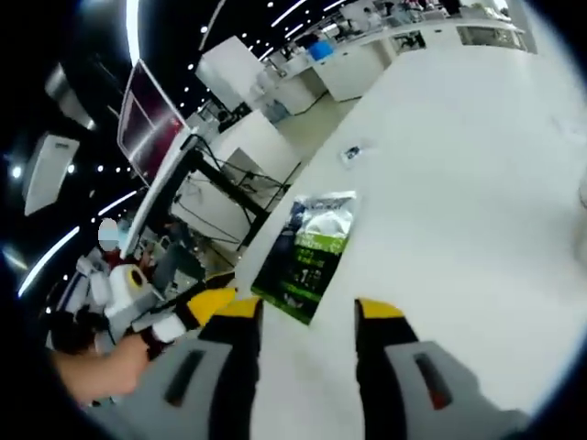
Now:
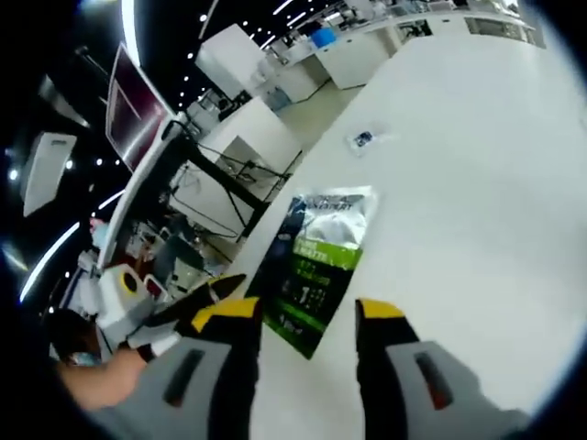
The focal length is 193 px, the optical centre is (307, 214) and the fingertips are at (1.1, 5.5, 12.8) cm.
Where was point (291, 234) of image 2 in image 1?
[293, 230]
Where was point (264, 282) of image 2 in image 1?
[270, 270]
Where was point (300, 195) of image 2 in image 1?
[300, 200]
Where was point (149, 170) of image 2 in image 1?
[168, 176]
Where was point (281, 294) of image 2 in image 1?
[284, 278]
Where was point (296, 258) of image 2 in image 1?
[297, 249]
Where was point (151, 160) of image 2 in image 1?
[171, 168]
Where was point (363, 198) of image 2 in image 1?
[351, 199]
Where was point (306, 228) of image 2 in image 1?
[305, 225]
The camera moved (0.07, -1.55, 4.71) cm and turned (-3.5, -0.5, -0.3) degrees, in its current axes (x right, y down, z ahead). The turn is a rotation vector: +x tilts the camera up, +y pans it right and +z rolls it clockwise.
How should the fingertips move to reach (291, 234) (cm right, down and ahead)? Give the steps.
In image 1: (293, 230)
Lens distortion: small
Without the rotation = (293, 230) rotated by (3.5, 0.5, 0.3) degrees = (295, 218)
Shift in y = 218 − 234 = -16 px
Pixels from centre = 218 − 214 = 4 px
Depth = (focal length × move down − pixels from centre × move ahead) / shift = (193 × (-1.55) − 4 × 4.71) / (-16) = (-299.15 − 18.84) / (-16) = -317.99 / (-16) = 19.9 cm
Right of the camera = (x − centre x) × depth / focal length = (291 − 307) × 19.9 / 193 = -1.6 cm
Down from the camera = (y − centre y) × depth / focal length = (234 − 214) × 19.9 / 193 = 2.1 cm
From the fingertips = (right, down, depth) − fingertips = (-1.6, 2.1, 19.9) − (1.1, 5.5, 12.8) = (-2.7, -3.4, 7.1) cm
Between the fingers? no
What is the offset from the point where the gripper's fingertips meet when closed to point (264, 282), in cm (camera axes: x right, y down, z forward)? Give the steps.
In image 1: (270, 270)
Lens distortion: small
Without the rotation = (270, 270) rotated by (3.5, 0.5, 0.3) degrees = (272, 257)
Shift in y = 257 − 282 = -25 px
Pixels from centre = 257 − 214 = 43 px
Depth = (focal length × move down − pixels from centre × move ahead) / shift = (193 × (-1.55) − 43 × 4.71) / (-25) = (-299.15 − 202.53) / (-25) = -501.68 / (-25) = 20.1 cm
Right of the camera ≈ -4.8 cm
Down from the camera ≈ 7.6 cm
From the fingertips = (right, down, depth) − fingertips = (-4.8, 7.6, 20.1) − (1.1, 5.5, 12.8) = (-5.9, 2.1, 7.3) cm
Between the fingers? no
